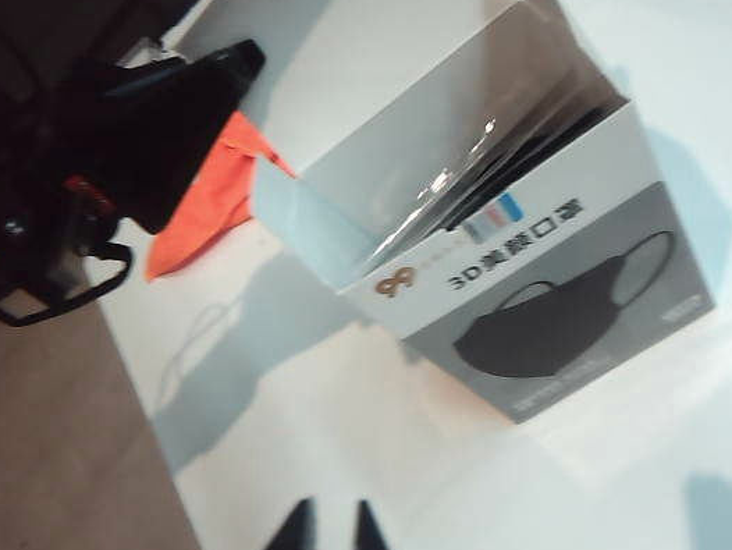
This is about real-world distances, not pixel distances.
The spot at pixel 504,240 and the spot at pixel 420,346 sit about 6.3 cm from each other.
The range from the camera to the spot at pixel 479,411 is 36.6 cm.
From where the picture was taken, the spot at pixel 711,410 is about 29.5 cm away.
